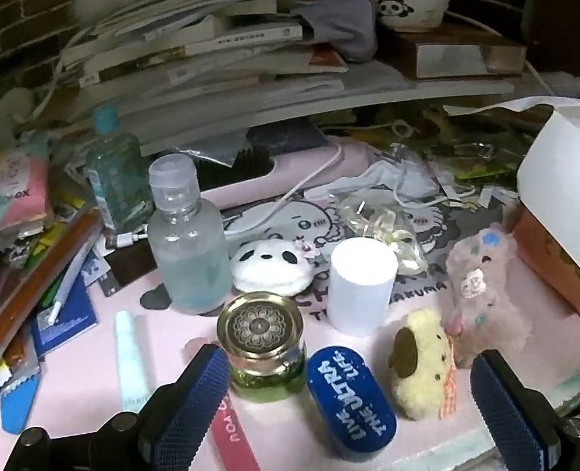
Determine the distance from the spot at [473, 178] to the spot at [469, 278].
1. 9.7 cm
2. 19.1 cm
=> 2. 19.1 cm
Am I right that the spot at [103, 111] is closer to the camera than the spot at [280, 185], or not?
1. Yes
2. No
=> 1. Yes
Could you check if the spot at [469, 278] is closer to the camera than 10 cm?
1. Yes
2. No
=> 2. No
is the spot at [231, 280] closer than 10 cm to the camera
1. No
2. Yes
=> 1. No
